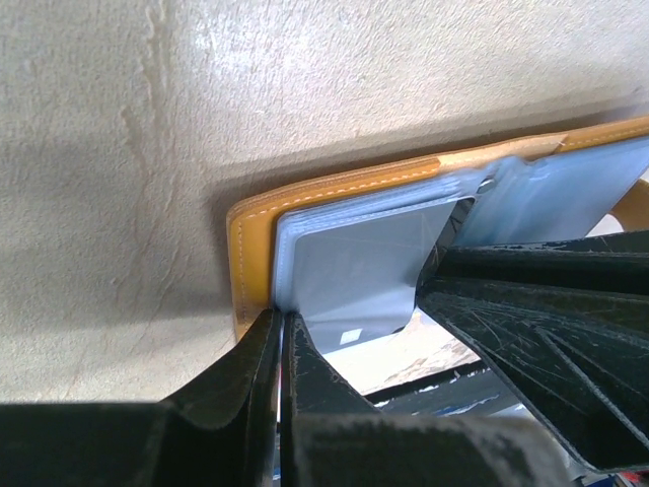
the open card holder @ 246,244 or pixel 334,284 nearer to camera
Answer:
The open card holder @ 246,244.
Can you tell me whether pixel 7,148 or pixel 345,293 is closer to the camera?
Answer:
Pixel 7,148.
How far off is pixel 188,210 from whoever took this picture, in centimetres?
Answer:
10.6 centimeters.
Tell me the distance from the viewpoint to pixel 578,401. Answer in centimetres.
Answer:
14.2 centimeters.
What depth does the camera see pixel 475,290 at, in centimetres?
Answer:
13.8 centimeters.
Estimate how far from the lens pixel 439,283 is. Answer in centimetres.
Answer:
14.8 centimeters.
I'm wondering how far the open card holder @ 246,244 is from pixel 475,290. Answer in centimetres.
Answer:
7.3 centimeters.
